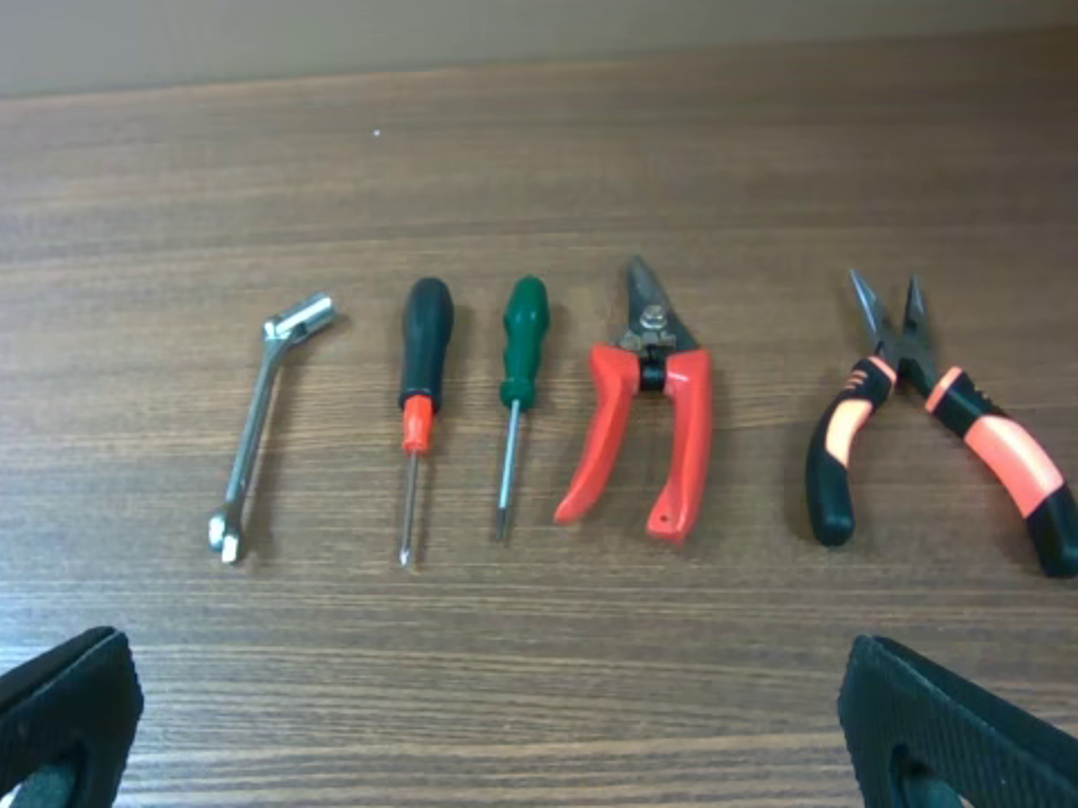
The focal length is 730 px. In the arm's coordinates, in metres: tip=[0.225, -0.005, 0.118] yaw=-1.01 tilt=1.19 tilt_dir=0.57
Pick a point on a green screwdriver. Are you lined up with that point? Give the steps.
Green screwdriver: pixel (517, 400)
Where the gripper would land if it went straight down: below the image
Offset right in the image ≈ 0.006 m
Offset up in the image ≈ 0.170 m
Image right, in the arm's axes = (cos(yaw), sin(yaw)) = (cos(-1.01), sin(-1.01)) = (0.532, -0.847)
Image up, in the arm's axes = (-sin(yaw), cos(yaw)) = (0.847, 0.532)
Move = offset right * image right + offset up * image up = 0.006 * (0.532, -0.847) + 0.170 * (0.847, 0.532) = (0.147, 0.085) m
New position = tip + move = (0.225, -0.005) + (0.147, 0.085) = (0.372, 0.080) m
Length of the move = sqrt(0.147^2 + 0.085^2) = 0.170 m
Lined up (within 0.02 m)? 0.170 >= 0.02, so no
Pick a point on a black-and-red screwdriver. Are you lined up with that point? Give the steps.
Black-and-red screwdriver: pixel (418, 416)
Where the gripper would land if it went straight down: below the image
Offset right in the image ≈ -0.034 m
Offset up in the image ≈ 0.158 m
Image right, in the arm's axes = (cos(yaw), sin(yaw)) = (cos(-1.01), sin(-1.01)) = (0.532, -0.847)
Image up, in the arm's axes = (-sin(yaw), cos(yaw)) = (0.847, 0.532)
Move = offset right * image right + offset up * image up = -0.034 * (0.532, -0.847) + 0.158 * (0.847, 0.532) = (0.116, 0.113) m
New position = tip + move = (0.225, -0.005) + (0.116, 0.113) = (0.341, 0.108) m
Length of the move = sqrt(0.116^2 + 0.113^2) = 0.162 m
Lined up (within 0.02 m)? 0.162 >= 0.02, so no
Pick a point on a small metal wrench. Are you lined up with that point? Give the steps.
Small metal wrench: pixel (252, 420)
Where the gripper would land if it went straight down: below the image
Offset right in the image ≈ -0.105 m
Offset up in the image ≈ 0.165 m
Image right, in the arm's axes = (cos(yaw), sin(yaw)) = (cos(-1.01), sin(-1.01)) = (0.532, -0.847)
Image up, in the arm's axes = (-sin(yaw), cos(yaw)) = (0.847, 0.532)
Move = offset right * image right + offset up * image up = -0.105 * (0.532, -0.847) + 0.165 * (0.847, 0.532) = (0.084, 0.177) m
New position = tip + move = (0.225, -0.005) + (0.084, 0.177) = (0.309, 0.172) m
Length of the move = sqrt(0.084^2 + 0.177^2) = 0.196 m
Lined up (within 0.02 m)? 0.196 >= 0.02, so no
